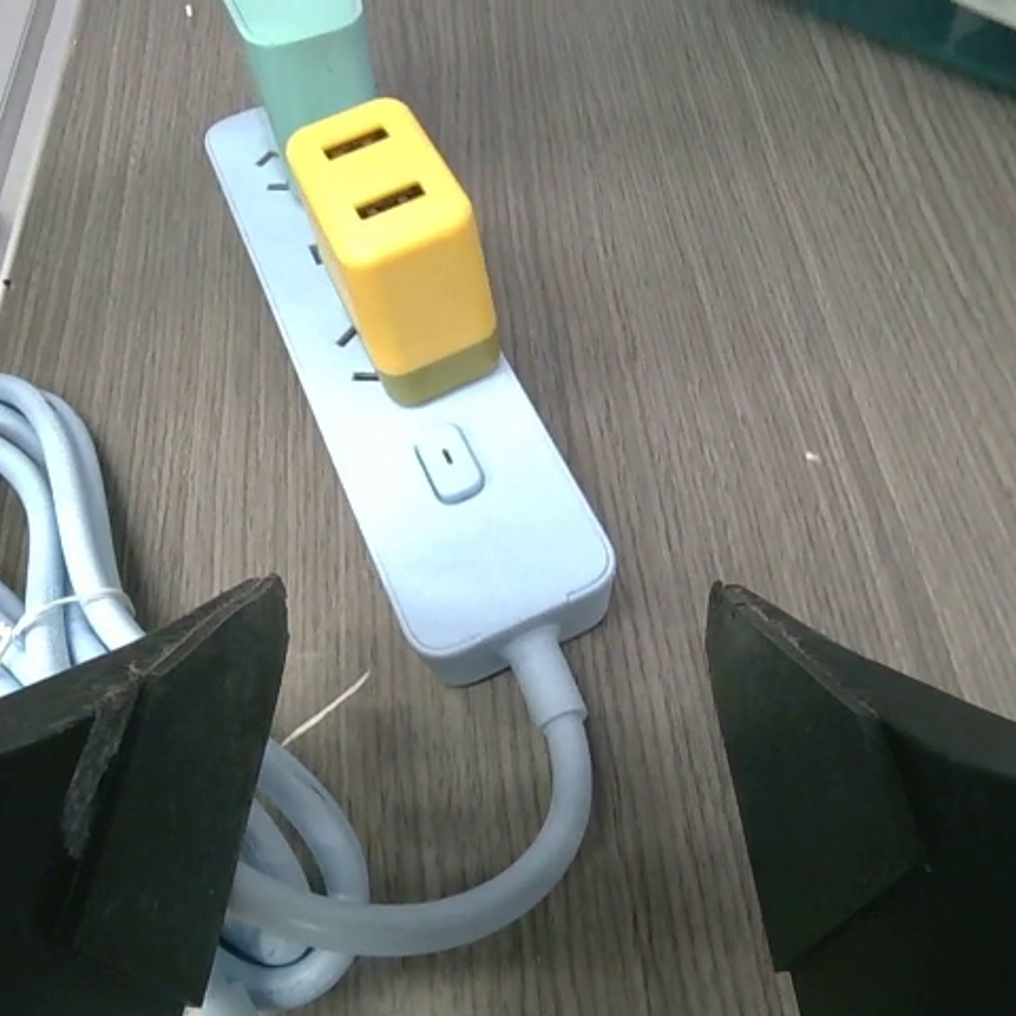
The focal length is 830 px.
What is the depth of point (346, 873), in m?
0.143
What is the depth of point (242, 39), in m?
0.175
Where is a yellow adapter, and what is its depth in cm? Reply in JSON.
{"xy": [390, 212], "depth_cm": 14.3}
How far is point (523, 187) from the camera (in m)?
0.245
